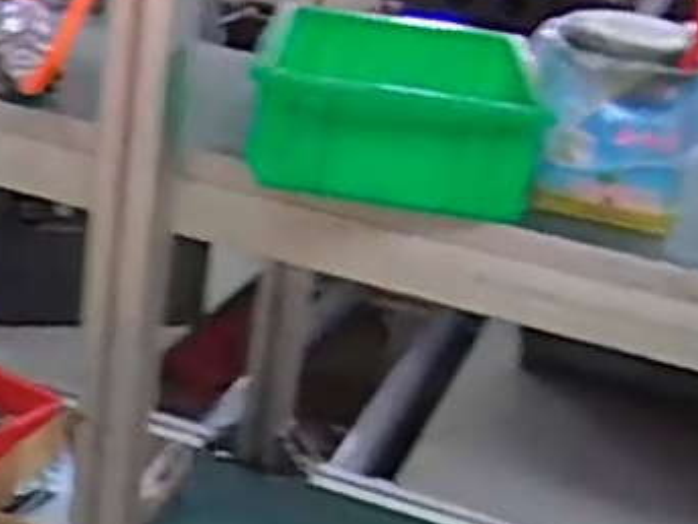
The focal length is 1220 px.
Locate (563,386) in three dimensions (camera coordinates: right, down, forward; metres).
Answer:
(0.272, 0.159, 1.567)

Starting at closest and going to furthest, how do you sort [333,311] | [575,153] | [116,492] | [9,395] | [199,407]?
1. [575,153]
2. [116,492]
3. [9,395]
4. [199,407]
5. [333,311]

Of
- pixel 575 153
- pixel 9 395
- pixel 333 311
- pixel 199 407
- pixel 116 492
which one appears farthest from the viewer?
pixel 333 311

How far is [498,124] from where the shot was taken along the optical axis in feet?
2.332

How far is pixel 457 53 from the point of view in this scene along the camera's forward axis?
2.935 ft

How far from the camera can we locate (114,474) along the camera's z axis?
0.832 meters

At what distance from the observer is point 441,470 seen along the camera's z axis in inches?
66.62

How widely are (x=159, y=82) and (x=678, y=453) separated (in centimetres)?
100.2

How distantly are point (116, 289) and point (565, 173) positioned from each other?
0.293 m

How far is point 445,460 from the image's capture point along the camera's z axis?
1.689 m

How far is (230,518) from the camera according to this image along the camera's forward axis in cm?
119.0

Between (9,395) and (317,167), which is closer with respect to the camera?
(317,167)

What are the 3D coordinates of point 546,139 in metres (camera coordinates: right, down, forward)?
(0.119, -0.074, 0.739)

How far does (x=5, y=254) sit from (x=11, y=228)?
0.106ft

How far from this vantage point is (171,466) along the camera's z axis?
3.587ft

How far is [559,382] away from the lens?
156.3 cm

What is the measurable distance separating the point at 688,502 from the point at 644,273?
0.931 metres

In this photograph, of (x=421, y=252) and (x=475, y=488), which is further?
(x=475, y=488)

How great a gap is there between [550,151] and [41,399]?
24.40 inches

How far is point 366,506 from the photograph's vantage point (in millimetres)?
1193

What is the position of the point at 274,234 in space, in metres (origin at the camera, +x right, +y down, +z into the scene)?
(-0.048, -0.018, 0.782)

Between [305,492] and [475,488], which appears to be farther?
[475,488]

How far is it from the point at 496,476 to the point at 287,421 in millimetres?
541
